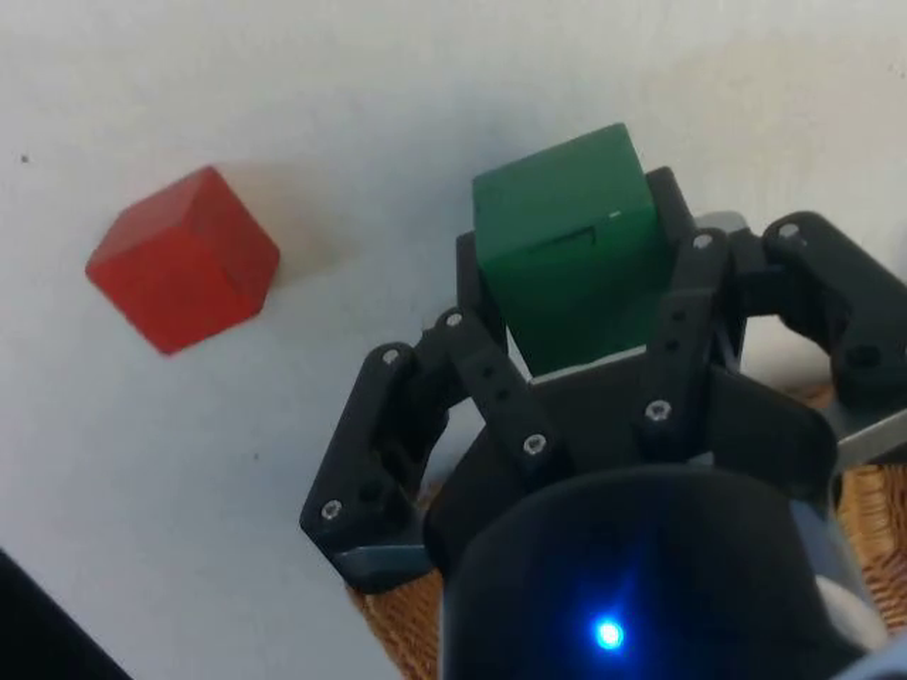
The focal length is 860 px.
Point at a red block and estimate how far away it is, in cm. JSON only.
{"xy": [184, 262], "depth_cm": 32.5}
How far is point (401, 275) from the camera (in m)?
0.39
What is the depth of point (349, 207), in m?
0.37
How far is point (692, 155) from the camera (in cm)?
35.0
